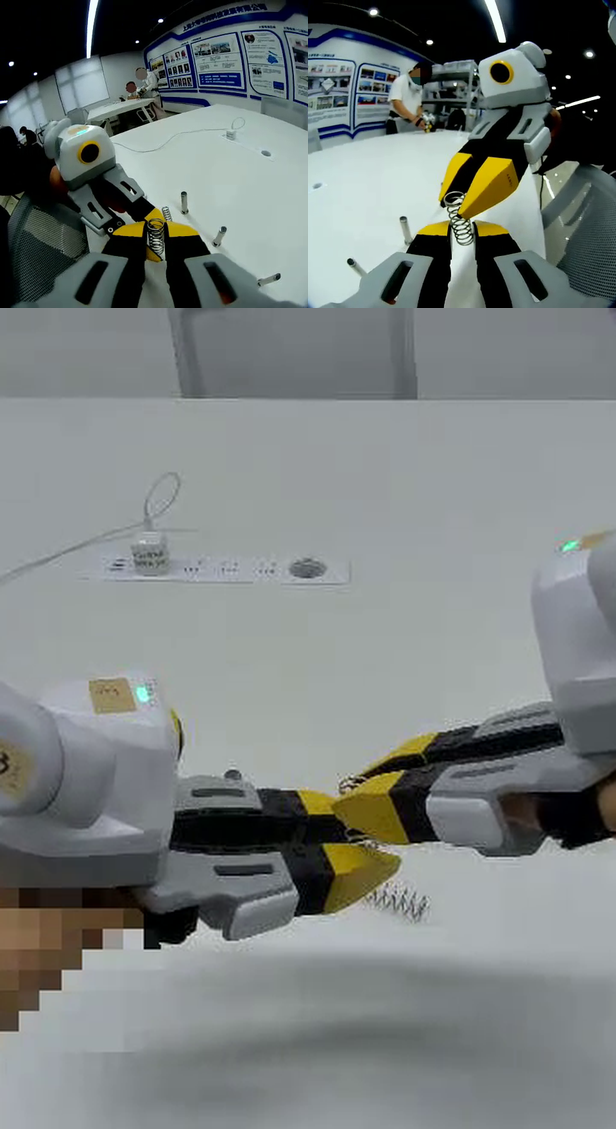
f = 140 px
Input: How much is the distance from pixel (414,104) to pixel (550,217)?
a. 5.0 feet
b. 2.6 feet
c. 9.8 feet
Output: a.
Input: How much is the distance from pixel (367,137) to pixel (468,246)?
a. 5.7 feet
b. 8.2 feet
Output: b.
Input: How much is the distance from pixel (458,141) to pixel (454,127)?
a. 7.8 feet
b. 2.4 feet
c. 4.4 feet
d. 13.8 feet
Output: c.
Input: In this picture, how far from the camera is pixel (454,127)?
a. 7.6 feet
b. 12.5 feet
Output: a.
